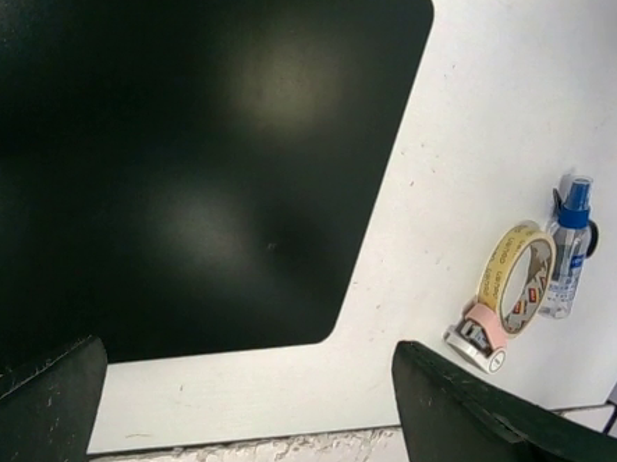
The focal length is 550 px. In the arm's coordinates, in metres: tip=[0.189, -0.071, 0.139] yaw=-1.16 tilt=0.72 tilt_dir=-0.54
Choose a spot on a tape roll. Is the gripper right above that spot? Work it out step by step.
Tape roll: pixel (522, 241)
Where the gripper would land: (95, 215)
Gap right in the image ~ 0.326 m
Gap up in the image ~ -0.084 m
Image right, in the arm's axes = (cos(yaw), sin(yaw)) = (cos(-1.16), sin(-1.16)) = (0.399, -0.917)
Image up, in the arm's axes = (-sin(yaw), cos(yaw)) = (0.917, 0.399)
Move = gap right * image right + gap up * image up = 0.326 * (0.399, -0.917) + (-0.084) * (0.917, 0.399) = (0.053, -0.332) m
Goal = tip + move = (0.189, -0.071) + (0.053, -0.332) = (0.242, -0.403) m
Distance to move = sqrt(0.053**2 + (-0.332)**2) = 0.336 m
Lined up (within 0.02 m)? 0.336 >= 0.02, so no
